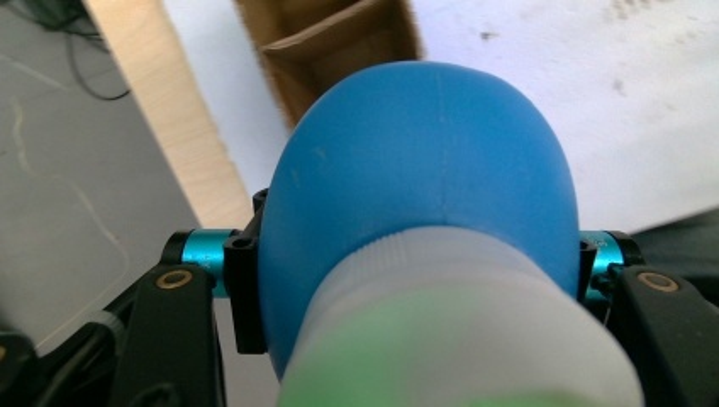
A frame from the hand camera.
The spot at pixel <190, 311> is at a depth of 7.3cm.
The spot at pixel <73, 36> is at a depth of 123.5cm.
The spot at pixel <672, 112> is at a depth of 37.4cm.
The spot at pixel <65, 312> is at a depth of 152.1cm.
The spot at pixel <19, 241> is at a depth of 144.7cm.
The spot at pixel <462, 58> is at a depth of 37.6cm.
